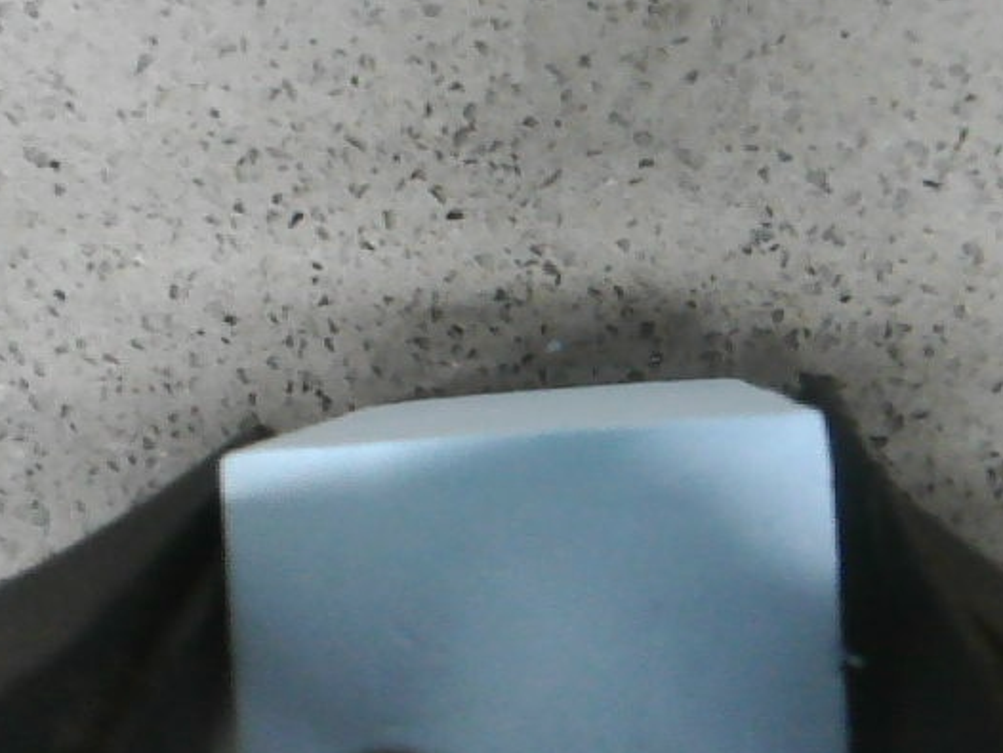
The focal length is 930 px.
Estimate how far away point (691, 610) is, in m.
0.088
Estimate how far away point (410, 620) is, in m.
0.088
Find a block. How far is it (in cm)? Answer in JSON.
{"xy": [540, 603], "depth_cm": 8.8}
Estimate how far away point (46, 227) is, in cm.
15.3
